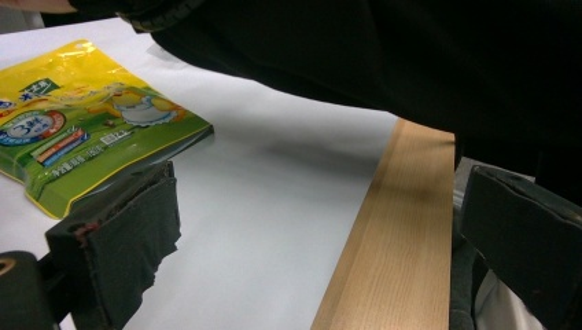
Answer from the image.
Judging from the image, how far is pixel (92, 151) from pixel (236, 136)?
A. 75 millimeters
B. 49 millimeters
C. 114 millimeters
C.
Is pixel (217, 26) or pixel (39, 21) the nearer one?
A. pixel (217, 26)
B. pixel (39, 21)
A.
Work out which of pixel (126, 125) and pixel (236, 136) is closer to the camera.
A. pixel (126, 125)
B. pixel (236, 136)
A.
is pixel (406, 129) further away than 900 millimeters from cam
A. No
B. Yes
A.
